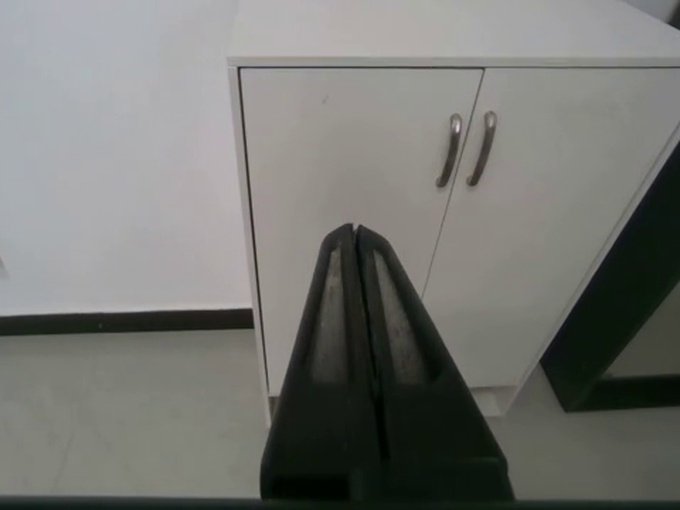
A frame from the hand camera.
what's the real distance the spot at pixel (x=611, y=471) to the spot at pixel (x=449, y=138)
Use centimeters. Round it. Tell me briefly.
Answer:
Roughly 91 cm.
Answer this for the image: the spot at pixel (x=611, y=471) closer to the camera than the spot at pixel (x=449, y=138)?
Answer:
no
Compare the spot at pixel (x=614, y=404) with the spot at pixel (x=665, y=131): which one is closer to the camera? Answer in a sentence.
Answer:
I'd say the spot at pixel (x=665, y=131).
